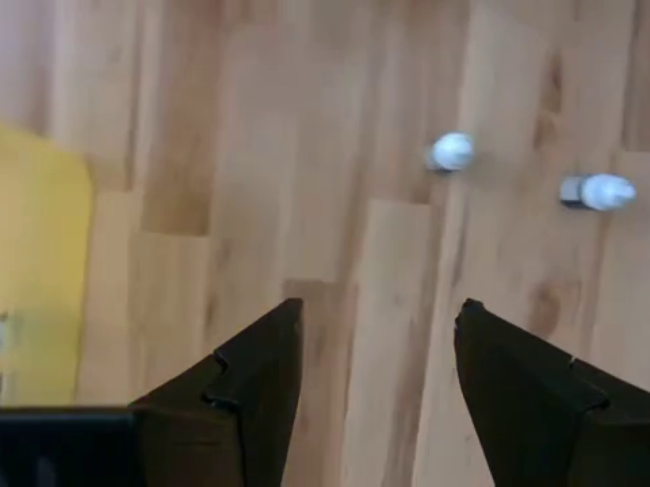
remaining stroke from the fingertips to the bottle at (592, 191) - 11.8 centimeters.
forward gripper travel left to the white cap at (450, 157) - 11.6 centimeters.
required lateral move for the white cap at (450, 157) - Right.
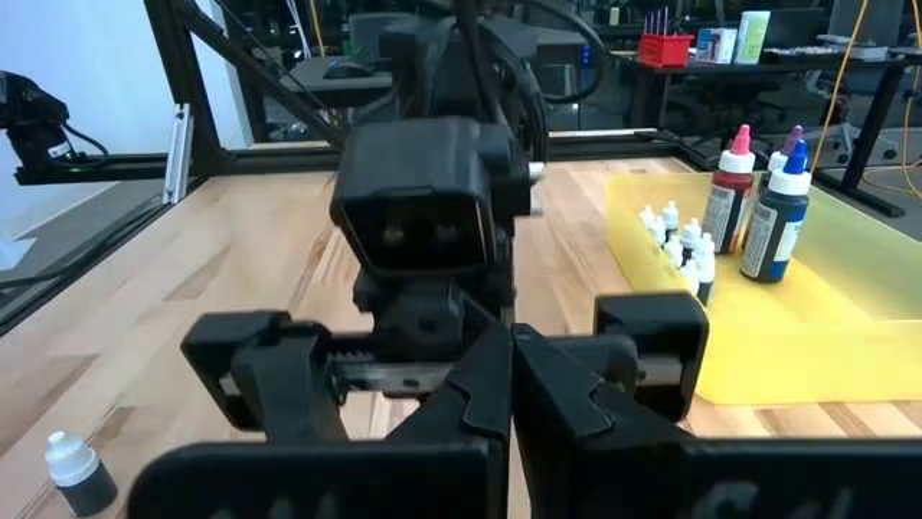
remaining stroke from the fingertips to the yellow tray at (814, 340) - 13.5 centimeters.
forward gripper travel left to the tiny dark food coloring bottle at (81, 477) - 8.1 centimeters.
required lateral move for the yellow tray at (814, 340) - Right.
